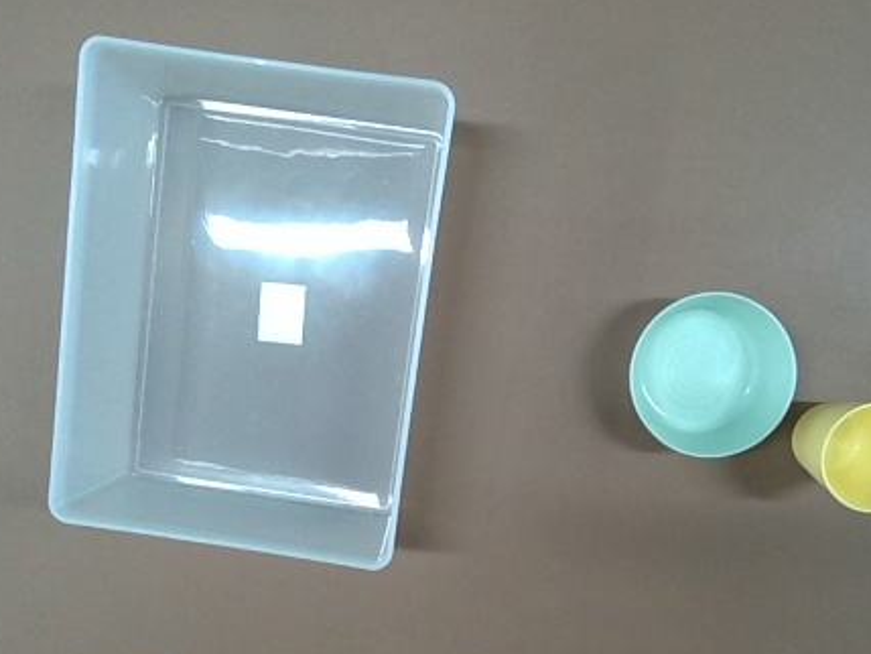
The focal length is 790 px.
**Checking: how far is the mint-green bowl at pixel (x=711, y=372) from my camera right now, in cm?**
about 60.8 cm

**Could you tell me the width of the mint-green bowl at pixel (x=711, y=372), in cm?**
about 11.9 cm

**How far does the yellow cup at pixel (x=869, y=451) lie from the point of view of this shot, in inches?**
about 22.2 in

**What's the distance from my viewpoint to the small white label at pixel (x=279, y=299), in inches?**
about 24.1 in

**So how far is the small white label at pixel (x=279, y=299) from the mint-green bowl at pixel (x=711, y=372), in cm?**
about 34.0 cm

